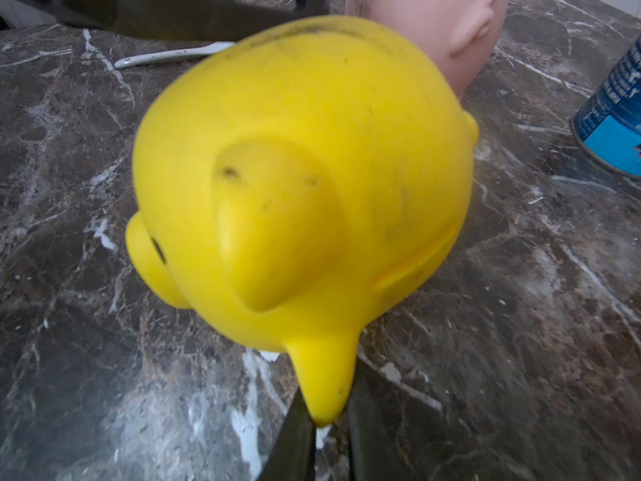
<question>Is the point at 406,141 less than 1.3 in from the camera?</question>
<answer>No.</answer>
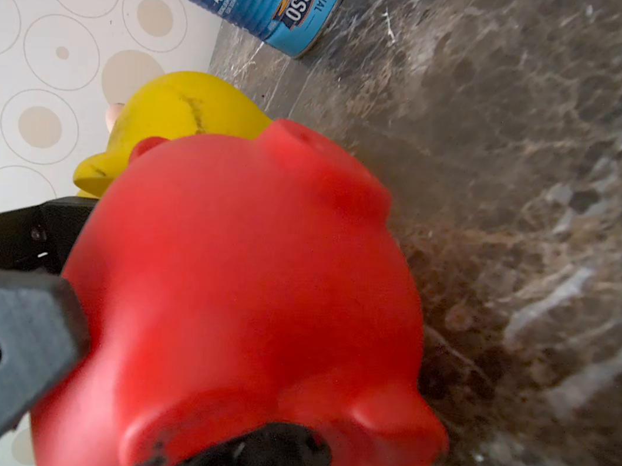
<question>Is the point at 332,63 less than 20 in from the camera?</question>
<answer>Yes.</answer>
